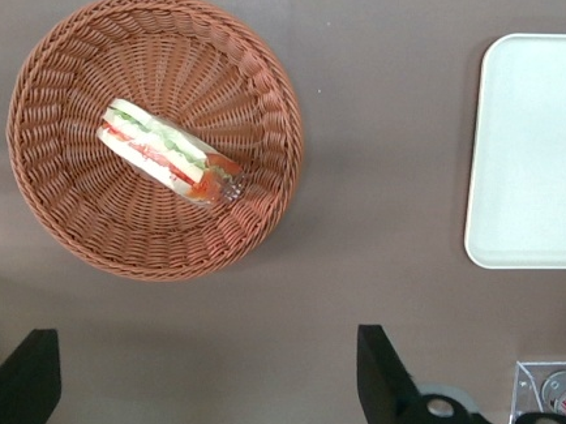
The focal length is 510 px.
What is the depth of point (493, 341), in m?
0.60
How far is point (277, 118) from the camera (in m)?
0.51
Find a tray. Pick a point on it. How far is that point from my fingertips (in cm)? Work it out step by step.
Where the fingertips would meet: pixel (204, 310), depth ≈ 16.3 cm
Tray: pixel (565, 155), depth ≈ 55.7 cm
Forward = object depth − fingertip depth = 55.7 − 16.3 = 39.4 cm
Right of the fingertips ≈ 37.0 cm
Down from the fingertips ≈ -4.4 cm
Total distance = √(forward² + right² + down²) = √(39.4² + 37.0² + (-4.4)²) = 54.2 cm
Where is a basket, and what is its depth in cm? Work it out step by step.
Pixel: (58, 206)
Edges: (7, 136), (301, 136)
Size in the image = 301 − 7 = 294 px
Physical size ≈ 29.3 cm
Depth = focal length × physical size ÷ size in the image = 510 × 29.3 ÷ 294 = 50.8 cm
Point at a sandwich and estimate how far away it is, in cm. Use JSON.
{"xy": [167, 153], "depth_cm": 45.2}
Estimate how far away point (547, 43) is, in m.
0.53
